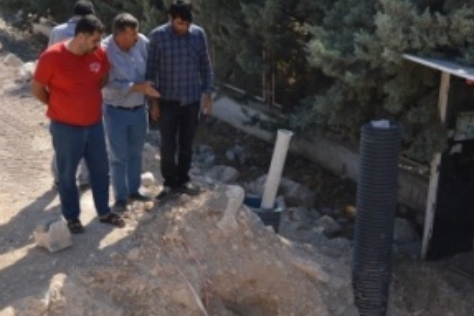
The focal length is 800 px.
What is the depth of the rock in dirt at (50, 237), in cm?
687.5
